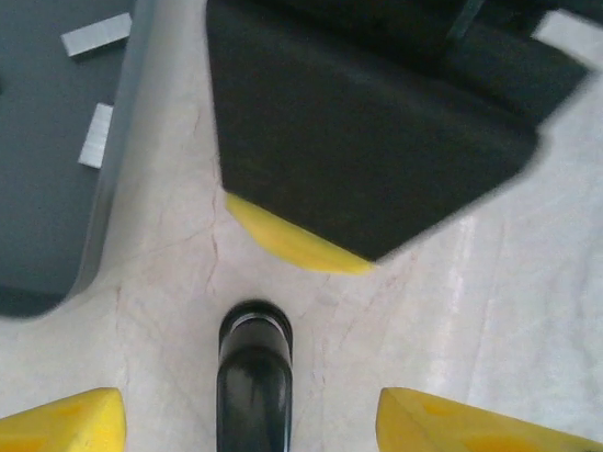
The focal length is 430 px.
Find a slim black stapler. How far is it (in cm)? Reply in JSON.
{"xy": [253, 406], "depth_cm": 15.5}
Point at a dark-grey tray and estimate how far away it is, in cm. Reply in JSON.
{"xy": [1, 214], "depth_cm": 21.9}
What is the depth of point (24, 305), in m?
0.201
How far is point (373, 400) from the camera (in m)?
0.217
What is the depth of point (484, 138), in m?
0.065
